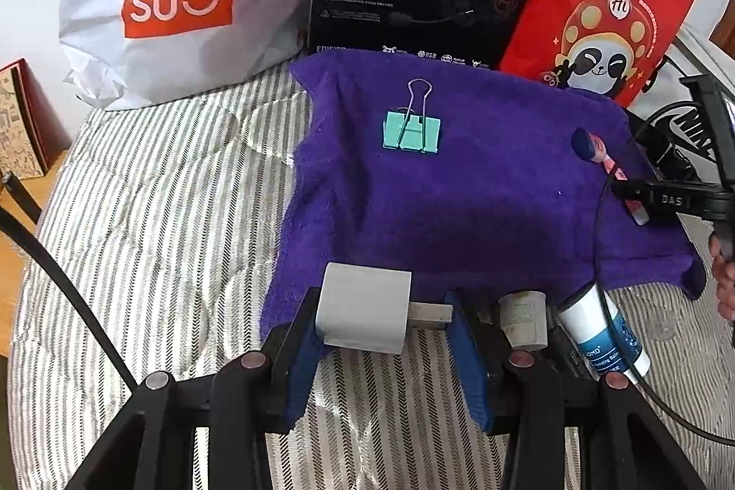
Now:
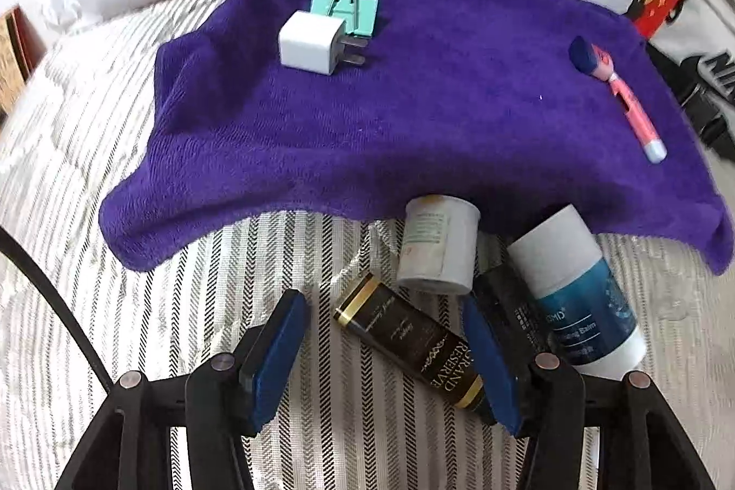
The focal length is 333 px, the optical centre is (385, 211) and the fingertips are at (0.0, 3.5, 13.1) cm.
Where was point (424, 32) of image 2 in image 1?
[469, 143]
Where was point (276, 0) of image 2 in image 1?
[352, 114]
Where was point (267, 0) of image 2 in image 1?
[346, 114]
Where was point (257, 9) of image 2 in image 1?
[345, 125]
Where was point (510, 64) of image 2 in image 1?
[529, 160]
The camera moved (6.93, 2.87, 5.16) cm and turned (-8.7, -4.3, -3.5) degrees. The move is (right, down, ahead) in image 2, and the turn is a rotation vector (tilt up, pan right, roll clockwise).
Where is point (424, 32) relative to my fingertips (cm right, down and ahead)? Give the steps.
Match in image 1: (469, 143)
Lens distortion: large, but it mostly cancels out here
Corrected for the turn = (469, 143) rotated by (8.7, 4.3, 3.5) degrees = (506, 92)
Disparity in x = 506 - 424 = 82 px
Pixels from centre = 506 - 385 = 121 px
Depth = (focal length · move right - pixels from centre · move ahead) / disparity = (333 · 6.93 - 121 · 5.16) / 82 = (2307.69 - 624.36) / 82 = 1683.33 / 82 = 20.5 cm
Right of the camera ≈ 2.6 cm
Down from the camera ≈ -12.3 cm
From the fingertips = (right, down, depth) - fingertips = (2.6, -12.3, 20.5) - (0.0, 3.5, 13.1) = (2.6, -15.8, 7.4) cm
Is that point where the fingertips would close? no
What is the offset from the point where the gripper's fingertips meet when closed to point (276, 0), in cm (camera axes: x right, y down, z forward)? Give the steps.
Match in image 1: (352, 114)
Lens distortion: too large to triangulate
Depth ≈ 17.8 cm
Right of the camera ≈ -7.2 cm
Down from the camera ≈ -13.8 cm
From the fingertips = (right, down, depth) - fingertips = (-7.2, -13.8, 17.8) - (0.0, 3.5, 13.1) = (-7.2, -17.3, 4.7) cm
Is that point where the fingertips would close? no
